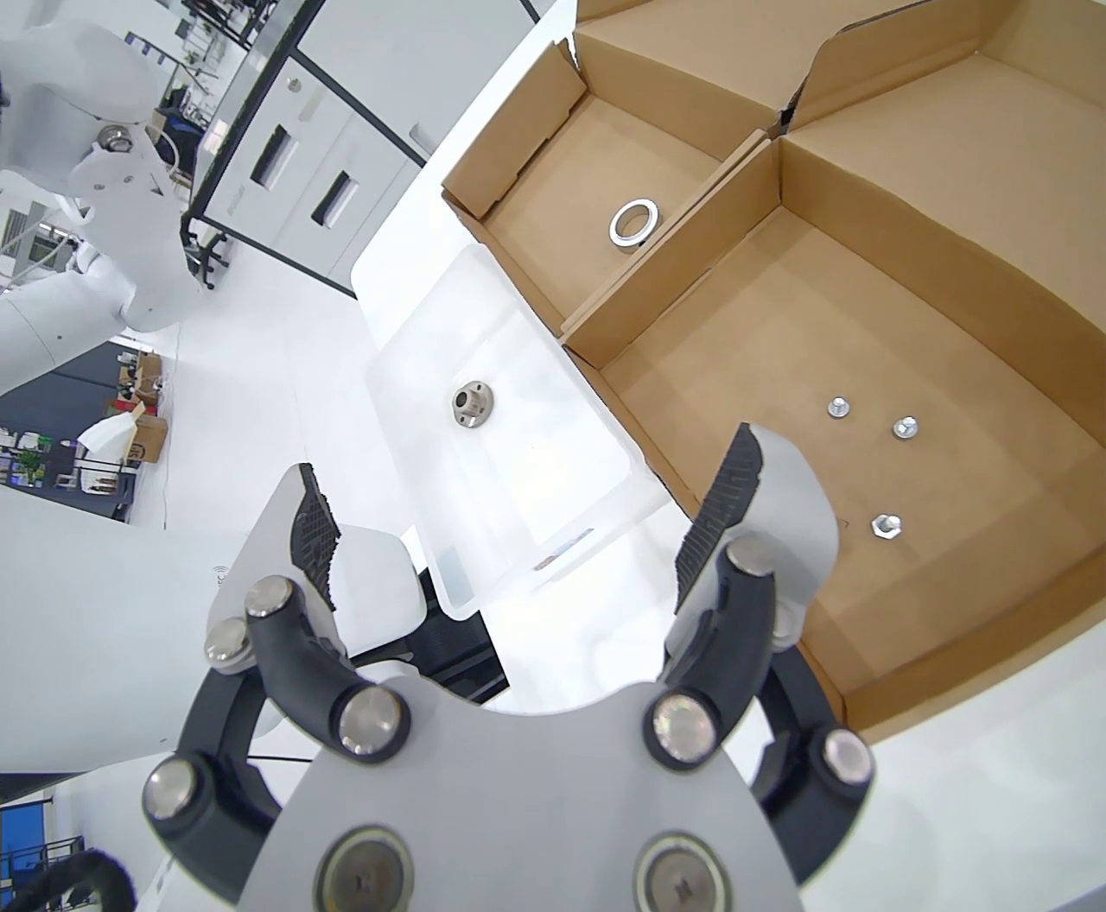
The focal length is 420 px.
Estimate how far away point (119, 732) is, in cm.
30.0
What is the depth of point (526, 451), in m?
0.431
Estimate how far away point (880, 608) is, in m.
0.240
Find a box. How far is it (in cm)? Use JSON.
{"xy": [151, 432], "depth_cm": 360.5}
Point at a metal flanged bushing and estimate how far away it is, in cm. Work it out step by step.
Pixel: (473, 400)
Opposite edges: (473, 381), (473, 427)
Apparent size = 427 - 381 = 46 px
Physical size ≈ 5.4 cm
Depth = focal length * physical size / apparent size = 420 * 5.4 / 46 = 49.3 cm
